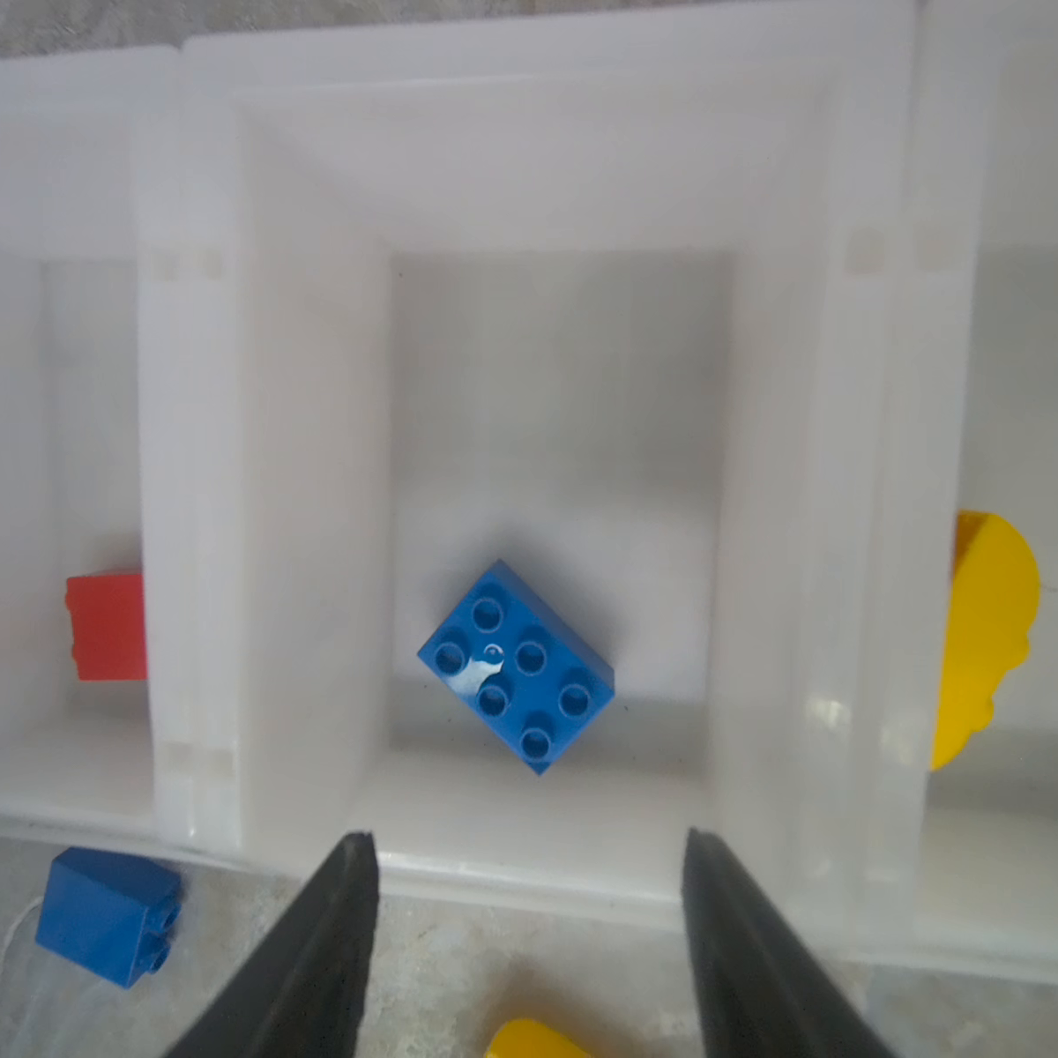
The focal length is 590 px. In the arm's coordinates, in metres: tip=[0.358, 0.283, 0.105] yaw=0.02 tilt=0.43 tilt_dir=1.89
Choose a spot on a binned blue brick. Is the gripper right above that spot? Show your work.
Binned blue brick: pixel (516, 666)
Going straight down, the gripper lands at: (581, 713)
Offset right in the picture: about -0.018 m
Offset up in the picture: about 0.012 m
Picture right, in the arm's axes = (cos(yaw), sin(yaw)) = (cos(0.02), sin(0.02)) = (1.000, 0.020)
Picture up, in the arm's axes = (-sin(yaw), cos(yaw)) = (-0.020, 1.000)
Move = offset right * picture right + offset up * picture up = -0.018 * (1.000, 0.020) + 0.012 * (-0.020, 1.000) = (-0.018, 0.012) m
Goal = tip + move = (0.358, 0.283) + (-0.018, 0.012) = (0.340, 0.295) m
Distance to move = sqrt((-0.018)^2 + 0.012^2) = 0.022 m
Lined up (within 0.02 m)? 0.022 >= 0.02, so no
